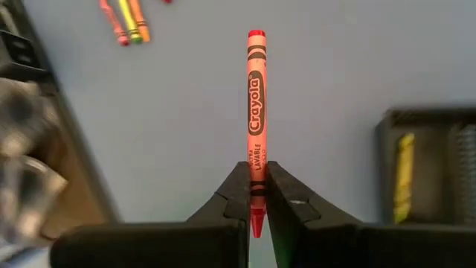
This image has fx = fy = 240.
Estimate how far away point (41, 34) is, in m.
0.32
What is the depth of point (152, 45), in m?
0.30
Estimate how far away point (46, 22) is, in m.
0.32
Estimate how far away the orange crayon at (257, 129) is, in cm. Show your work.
Real span ~ 9.2 cm
Edge pixels: (257, 30), (257, 237)
Span in pixels = 237 - 30 = 207 px
Depth = focal length * real span / span in pixels = 240 * 9.2 / 207 = 10.7 cm
